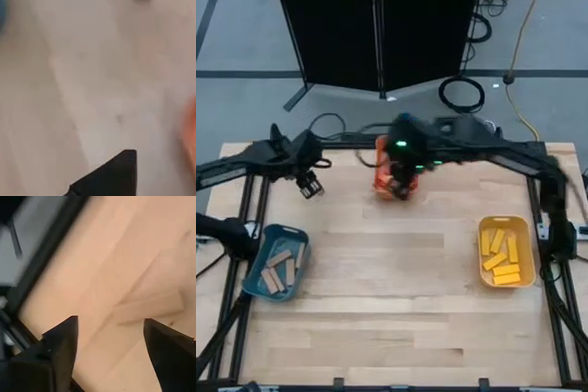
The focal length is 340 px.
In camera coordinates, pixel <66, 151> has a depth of 35.9 cm.
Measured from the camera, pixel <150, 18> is 37.8 cm away.
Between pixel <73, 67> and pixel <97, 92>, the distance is 3.9 cm.
